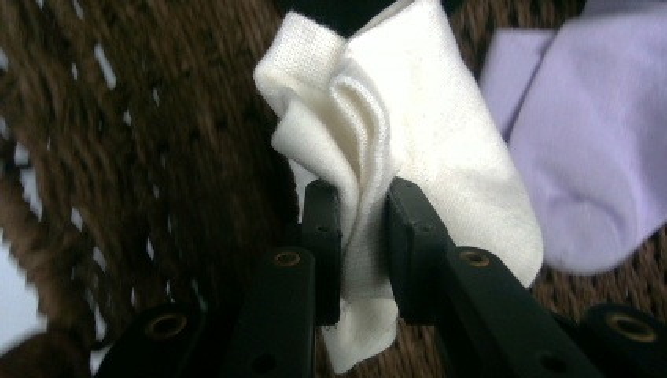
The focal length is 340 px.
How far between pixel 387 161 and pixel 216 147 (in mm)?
81

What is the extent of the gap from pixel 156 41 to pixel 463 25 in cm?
12.6

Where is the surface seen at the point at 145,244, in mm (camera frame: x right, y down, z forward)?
(-75, 23, 136)

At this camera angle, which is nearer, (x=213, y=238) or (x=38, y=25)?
(x=38, y=25)

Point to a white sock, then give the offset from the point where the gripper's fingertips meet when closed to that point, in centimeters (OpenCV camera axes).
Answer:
(408, 158), offset (1.3, -1.5, -1.4)

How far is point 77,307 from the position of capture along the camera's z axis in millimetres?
87

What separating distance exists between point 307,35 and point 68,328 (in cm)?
9.5

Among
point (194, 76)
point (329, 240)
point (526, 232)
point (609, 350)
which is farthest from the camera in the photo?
point (194, 76)

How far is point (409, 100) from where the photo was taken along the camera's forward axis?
97mm

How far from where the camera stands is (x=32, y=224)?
0.084 meters

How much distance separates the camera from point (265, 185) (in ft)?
0.477

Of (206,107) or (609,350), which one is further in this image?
(206,107)

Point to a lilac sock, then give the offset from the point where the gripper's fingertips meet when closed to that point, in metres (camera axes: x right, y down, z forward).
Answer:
(582, 142), offset (0.100, -0.027, 0.035)

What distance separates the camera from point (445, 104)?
0.099 meters

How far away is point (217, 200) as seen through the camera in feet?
0.471

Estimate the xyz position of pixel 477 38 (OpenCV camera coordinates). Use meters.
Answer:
(0.063, -0.065, 0.148)

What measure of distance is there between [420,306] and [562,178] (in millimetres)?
118

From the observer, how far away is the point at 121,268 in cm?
10.2

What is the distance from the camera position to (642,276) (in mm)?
172
